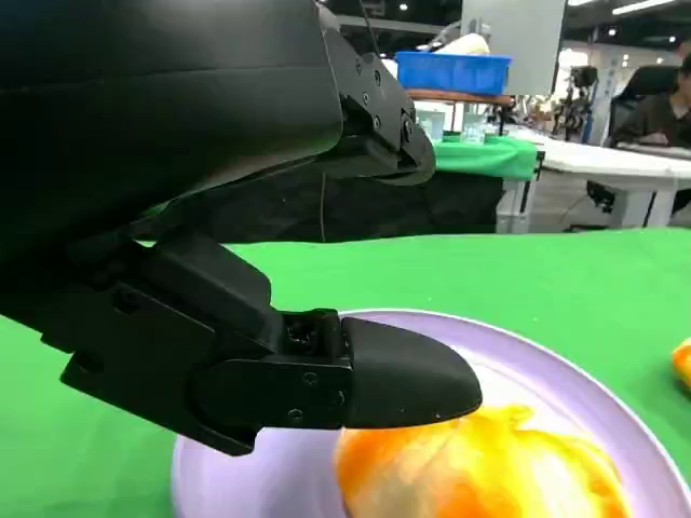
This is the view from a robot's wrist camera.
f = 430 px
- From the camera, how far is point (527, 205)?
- Point (527, 205) is at a depth of 924 millimetres.
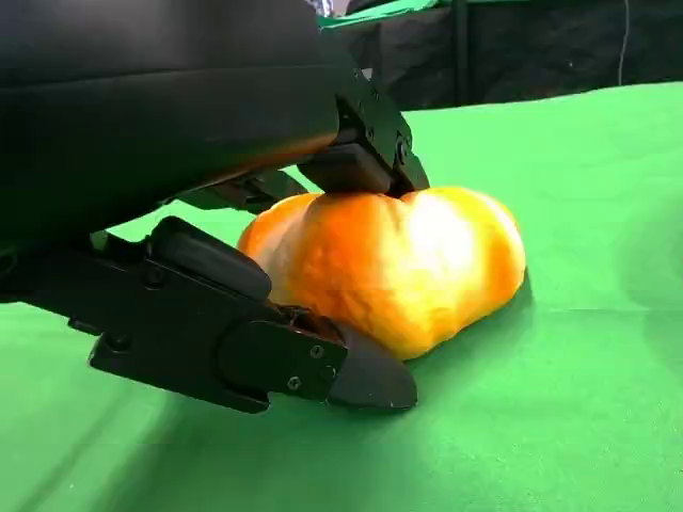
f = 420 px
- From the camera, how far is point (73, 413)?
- Point (73, 413) is at a depth of 145 millimetres.
